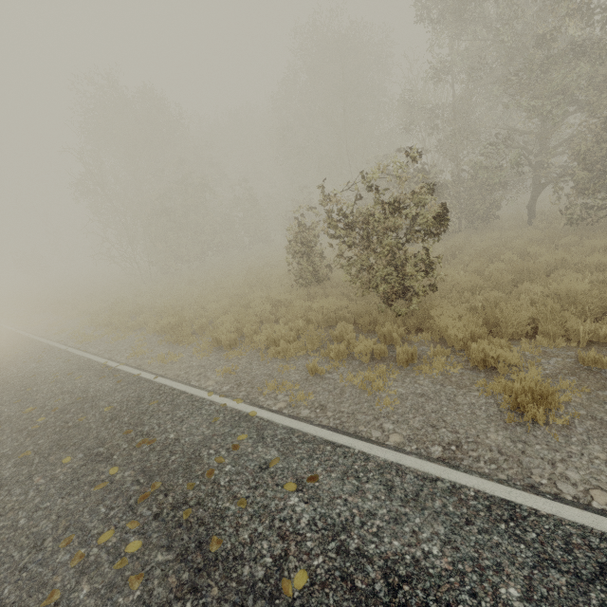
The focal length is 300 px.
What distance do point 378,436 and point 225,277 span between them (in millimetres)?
15076

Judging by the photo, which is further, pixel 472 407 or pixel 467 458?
pixel 472 407

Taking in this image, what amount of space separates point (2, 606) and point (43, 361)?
8.38m

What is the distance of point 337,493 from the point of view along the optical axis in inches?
127

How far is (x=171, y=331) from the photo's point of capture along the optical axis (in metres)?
9.56

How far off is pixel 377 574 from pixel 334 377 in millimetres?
3379

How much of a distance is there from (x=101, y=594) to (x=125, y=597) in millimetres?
265

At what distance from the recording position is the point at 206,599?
98.0 inches

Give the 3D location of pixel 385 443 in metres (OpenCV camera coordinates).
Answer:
(1.07, 1.83, 3.98)

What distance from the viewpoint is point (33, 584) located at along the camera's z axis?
2859mm

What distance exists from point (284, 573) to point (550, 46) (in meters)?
15.3

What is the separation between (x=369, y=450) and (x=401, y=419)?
88cm

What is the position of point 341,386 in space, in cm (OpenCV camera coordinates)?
(69, 149, 544)

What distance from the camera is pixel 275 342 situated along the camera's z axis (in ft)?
24.3

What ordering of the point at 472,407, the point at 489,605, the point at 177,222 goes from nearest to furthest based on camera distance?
the point at 489,605 < the point at 472,407 < the point at 177,222

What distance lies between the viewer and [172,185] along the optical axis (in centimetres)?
2097

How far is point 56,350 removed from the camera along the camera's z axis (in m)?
10.2

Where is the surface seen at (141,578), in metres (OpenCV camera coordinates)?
(-1.45, 2.45, 2.71)

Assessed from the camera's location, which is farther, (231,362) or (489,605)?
(231,362)

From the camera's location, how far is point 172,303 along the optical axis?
40.8 feet

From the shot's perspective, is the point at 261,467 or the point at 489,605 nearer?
the point at 489,605

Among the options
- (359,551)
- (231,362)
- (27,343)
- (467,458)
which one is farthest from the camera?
(27,343)
